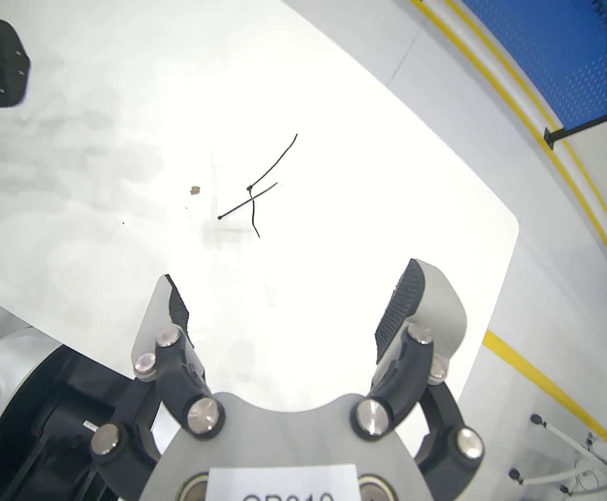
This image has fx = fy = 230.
<question>Check whether the distance from the camera to point x=396, y=229 is below 72 cm. Reply YES or NO.</question>
<answer>YES</answer>
<question>Point x=108, y=295 is how far from point x=433, y=15 in cm? Roughly is fine.</question>
<answer>185</answer>
<question>Next: point x=433, y=15 or point x=331, y=87, which is closer to the camera?</question>
<answer>point x=331, y=87</answer>
